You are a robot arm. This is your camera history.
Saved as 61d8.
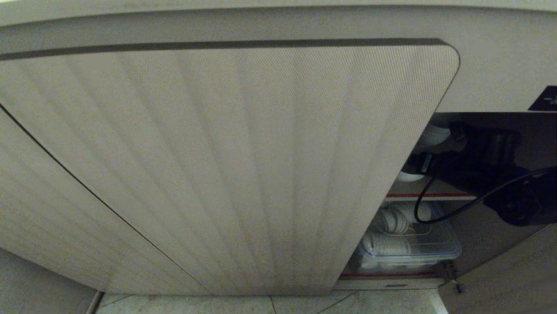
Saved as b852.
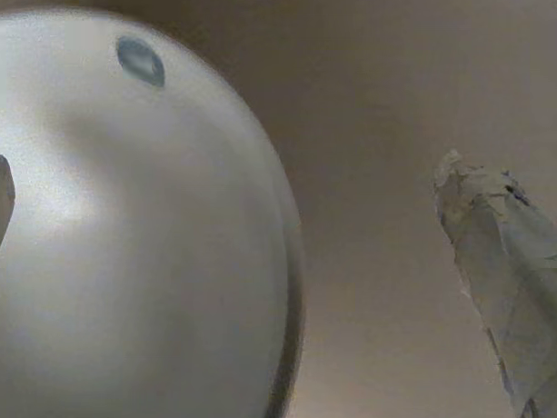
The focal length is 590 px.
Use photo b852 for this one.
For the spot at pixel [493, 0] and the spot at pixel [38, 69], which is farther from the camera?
The spot at pixel [493, 0]

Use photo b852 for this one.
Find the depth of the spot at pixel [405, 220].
Around 16.0 cm

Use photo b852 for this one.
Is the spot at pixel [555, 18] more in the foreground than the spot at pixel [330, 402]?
No

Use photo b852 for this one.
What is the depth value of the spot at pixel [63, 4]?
Around 19.7 cm

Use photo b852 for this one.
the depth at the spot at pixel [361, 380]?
Around 14.7 cm

